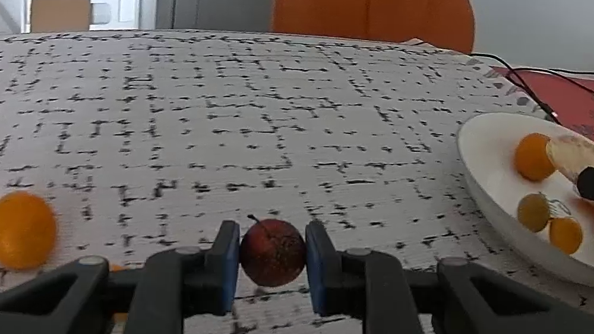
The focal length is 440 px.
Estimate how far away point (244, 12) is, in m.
1.75
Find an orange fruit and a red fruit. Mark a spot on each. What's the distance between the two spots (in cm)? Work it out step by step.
Orange fruit: at (531, 160), depth ≈ 32.0 cm
Red fruit: at (274, 246), depth ≈ 12.9 cm
Difference in the image plane ≈ 21.0 cm
Depth difference = 32.0 - 12.9 = 19.1 cm
Distance = √(difference in the image plane² + depth difference²) = √(21.0² + 19.1²) = 28.4 cm
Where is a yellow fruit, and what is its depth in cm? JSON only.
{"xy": [531, 208], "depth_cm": 26.5}
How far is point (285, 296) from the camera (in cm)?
21.0
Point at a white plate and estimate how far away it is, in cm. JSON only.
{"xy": [488, 139], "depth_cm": 33.4}
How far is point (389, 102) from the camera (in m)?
0.42
